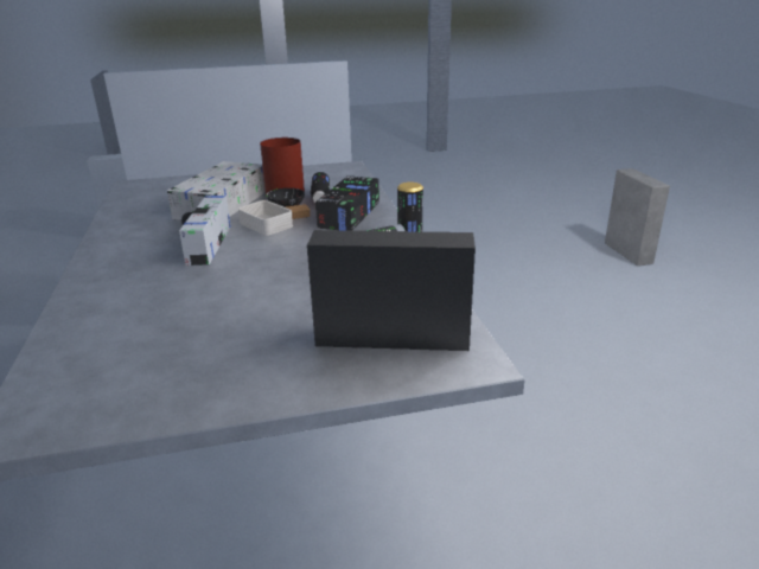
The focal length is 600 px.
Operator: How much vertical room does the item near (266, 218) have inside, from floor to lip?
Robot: 3.5 centimetres
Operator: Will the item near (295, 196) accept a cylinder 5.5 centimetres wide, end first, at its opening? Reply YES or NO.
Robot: YES
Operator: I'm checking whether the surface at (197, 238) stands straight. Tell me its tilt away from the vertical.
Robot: 1 deg
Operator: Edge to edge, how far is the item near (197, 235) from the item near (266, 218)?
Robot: 2.5 centimetres
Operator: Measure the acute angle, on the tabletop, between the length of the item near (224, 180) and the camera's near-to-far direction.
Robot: 18 deg
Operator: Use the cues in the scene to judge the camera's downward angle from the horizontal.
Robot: 27 deg
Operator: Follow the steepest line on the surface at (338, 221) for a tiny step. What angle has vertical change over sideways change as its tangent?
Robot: 90 deg
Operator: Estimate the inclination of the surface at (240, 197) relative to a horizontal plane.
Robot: 90 deg
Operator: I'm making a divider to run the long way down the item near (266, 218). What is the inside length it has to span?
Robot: 11.2 centimetres
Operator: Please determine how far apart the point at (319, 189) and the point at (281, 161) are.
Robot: 11.9 centimetres
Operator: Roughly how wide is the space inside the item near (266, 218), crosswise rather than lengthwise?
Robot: 7.5 centimetres
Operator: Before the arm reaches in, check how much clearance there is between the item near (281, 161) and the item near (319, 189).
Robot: 1.9 centimetres
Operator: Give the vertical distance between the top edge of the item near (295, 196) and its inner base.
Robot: 2.8 centimetres
